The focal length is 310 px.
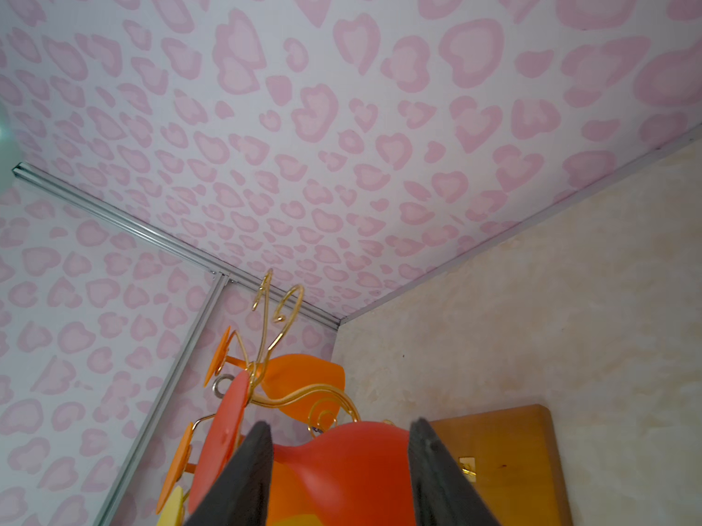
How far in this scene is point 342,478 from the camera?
0.618 ft

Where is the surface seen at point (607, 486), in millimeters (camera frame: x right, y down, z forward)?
(236, 193, 301)

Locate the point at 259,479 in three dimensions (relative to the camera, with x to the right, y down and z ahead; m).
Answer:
(-0.024, 0.052, 0.079)

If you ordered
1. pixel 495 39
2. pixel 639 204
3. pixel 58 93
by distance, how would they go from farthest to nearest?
pixel 58 93 → pixel 639 204 → pixel 495 39

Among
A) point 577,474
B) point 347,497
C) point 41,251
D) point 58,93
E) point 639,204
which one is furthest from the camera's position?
point 41,251

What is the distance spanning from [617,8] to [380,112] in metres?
0.262

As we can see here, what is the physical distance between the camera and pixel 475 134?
45.1 cm

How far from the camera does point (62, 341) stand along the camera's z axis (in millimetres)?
701

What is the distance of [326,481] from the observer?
0.190 metres

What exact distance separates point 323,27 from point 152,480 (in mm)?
918

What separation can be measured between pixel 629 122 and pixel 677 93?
4.3cm

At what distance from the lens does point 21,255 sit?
2.327 ft

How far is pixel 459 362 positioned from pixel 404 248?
25.4cm

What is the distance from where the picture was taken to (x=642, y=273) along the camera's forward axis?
1.151 ft

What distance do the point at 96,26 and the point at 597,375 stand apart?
799mm

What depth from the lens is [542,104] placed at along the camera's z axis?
0.401 metres

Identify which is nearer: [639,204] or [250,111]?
[639,204]

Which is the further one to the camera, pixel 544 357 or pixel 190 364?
pixel 190 364

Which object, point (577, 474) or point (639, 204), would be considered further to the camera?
point (639, 204)

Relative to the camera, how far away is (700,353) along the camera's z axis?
0.287 m

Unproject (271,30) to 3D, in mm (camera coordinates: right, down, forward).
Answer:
(-107, -288, 407)

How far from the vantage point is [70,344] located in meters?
0.705

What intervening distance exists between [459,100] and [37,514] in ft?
3.415
